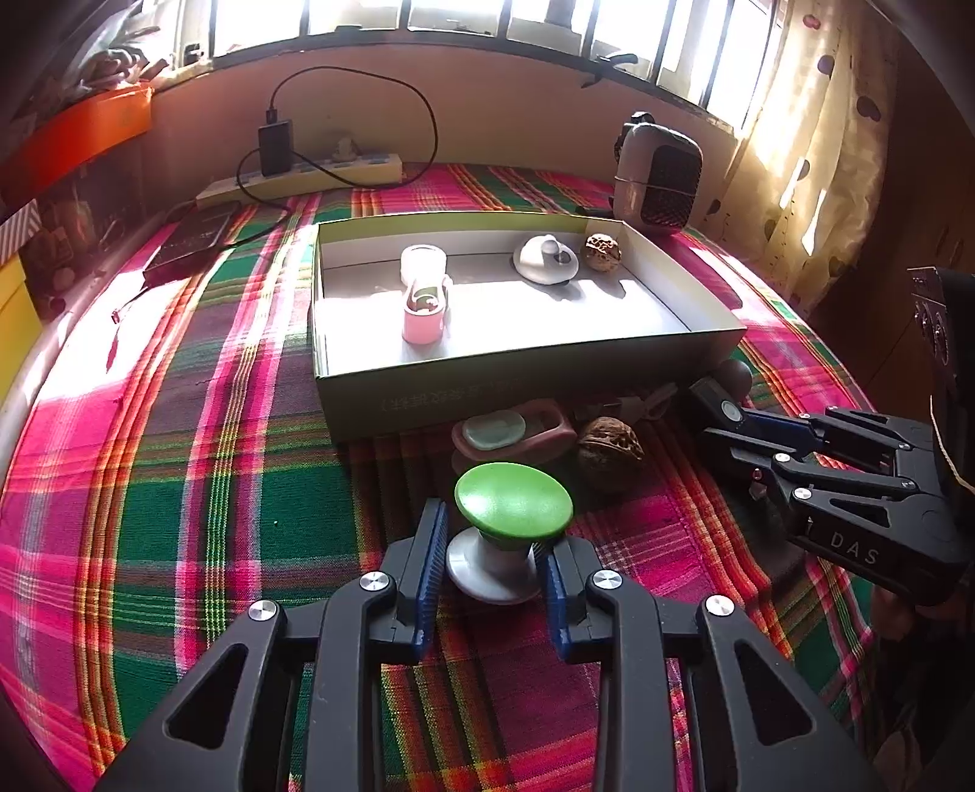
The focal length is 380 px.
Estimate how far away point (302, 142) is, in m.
0.372
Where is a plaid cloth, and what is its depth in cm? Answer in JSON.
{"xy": [181, 485], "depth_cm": 11.6}
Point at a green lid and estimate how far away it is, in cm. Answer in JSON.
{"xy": [512, 501], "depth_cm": 9.8}
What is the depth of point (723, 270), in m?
0.365
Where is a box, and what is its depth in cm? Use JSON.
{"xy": [370, 386], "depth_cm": 12.4}
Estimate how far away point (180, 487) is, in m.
0.115
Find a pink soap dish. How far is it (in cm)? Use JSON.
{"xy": [549, 435], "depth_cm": 13.5}
